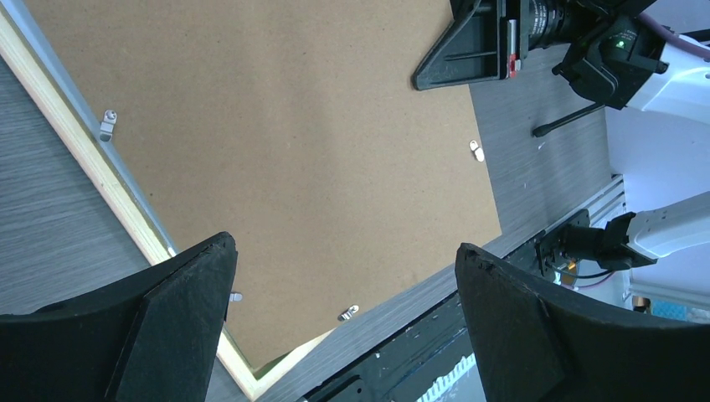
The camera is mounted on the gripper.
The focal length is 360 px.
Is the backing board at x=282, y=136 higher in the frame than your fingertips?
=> Yes.
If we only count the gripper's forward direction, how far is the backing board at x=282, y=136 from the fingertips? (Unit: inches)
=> 6.5 inches.
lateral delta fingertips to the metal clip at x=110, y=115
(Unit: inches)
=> Left 7.2 inches.
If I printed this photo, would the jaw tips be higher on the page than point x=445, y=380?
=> Yes.
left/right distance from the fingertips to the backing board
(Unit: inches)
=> Left 2.3 inches.
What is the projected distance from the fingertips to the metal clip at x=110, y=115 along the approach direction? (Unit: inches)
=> 5.7 inches.
